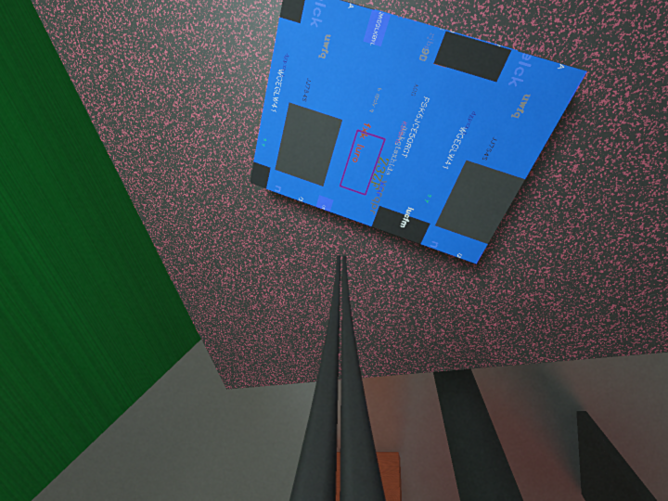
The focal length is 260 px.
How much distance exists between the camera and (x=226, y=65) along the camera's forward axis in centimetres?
24.6

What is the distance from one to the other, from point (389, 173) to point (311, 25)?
128mm

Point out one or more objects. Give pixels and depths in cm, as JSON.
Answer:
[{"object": "book", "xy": [404, 122], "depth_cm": 21.0}]

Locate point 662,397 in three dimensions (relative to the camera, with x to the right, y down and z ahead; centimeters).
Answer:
(125.0, 55.9, 98.3)

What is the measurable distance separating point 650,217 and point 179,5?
0.455 m

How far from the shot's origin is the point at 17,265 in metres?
0.352

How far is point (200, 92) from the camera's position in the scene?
0.259m

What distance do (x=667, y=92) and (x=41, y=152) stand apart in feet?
2.414

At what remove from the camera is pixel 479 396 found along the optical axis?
535mm

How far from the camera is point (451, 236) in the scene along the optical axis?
0.760 feet

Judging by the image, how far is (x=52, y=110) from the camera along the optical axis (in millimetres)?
429

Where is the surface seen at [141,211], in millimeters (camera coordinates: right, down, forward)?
(-237, -47, 319)

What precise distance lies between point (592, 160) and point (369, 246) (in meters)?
0.199

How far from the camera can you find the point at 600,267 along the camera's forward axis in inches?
9.40

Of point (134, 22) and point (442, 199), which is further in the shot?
point (134, 22)

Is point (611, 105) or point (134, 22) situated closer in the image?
point (611, 105)

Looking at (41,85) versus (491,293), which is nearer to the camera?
(491,293)

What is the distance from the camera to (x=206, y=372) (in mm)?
1436
